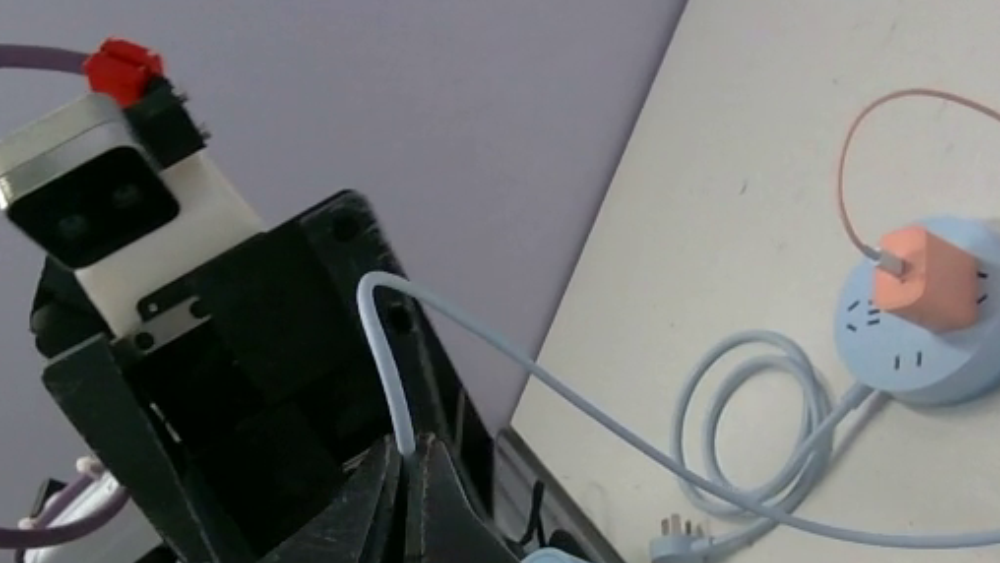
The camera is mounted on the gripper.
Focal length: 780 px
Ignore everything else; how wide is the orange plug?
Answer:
4.8 cm
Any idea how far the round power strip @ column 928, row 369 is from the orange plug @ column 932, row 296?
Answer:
4.8 cm
